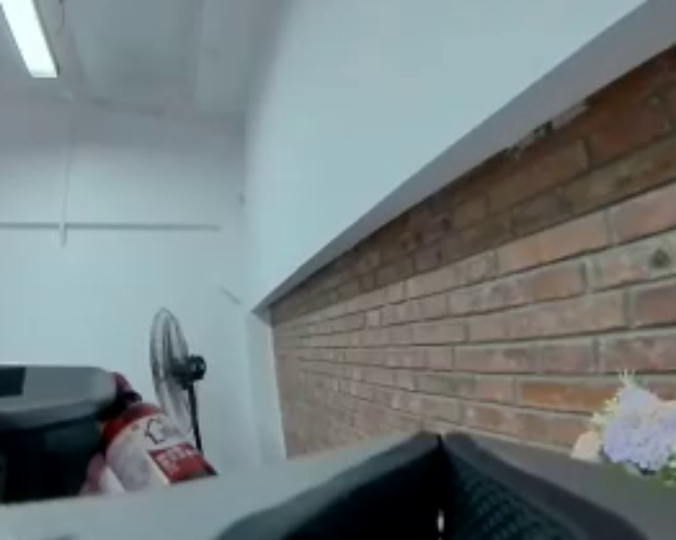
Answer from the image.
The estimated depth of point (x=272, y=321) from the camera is 315.6 cm.
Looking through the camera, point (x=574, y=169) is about 48.6 cm away.
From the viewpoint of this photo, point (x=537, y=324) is 57.5 cm away.
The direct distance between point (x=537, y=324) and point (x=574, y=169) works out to 26.0 cm.
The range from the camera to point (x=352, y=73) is 95.9 cm.
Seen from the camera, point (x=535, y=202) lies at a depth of 56.9 cm.
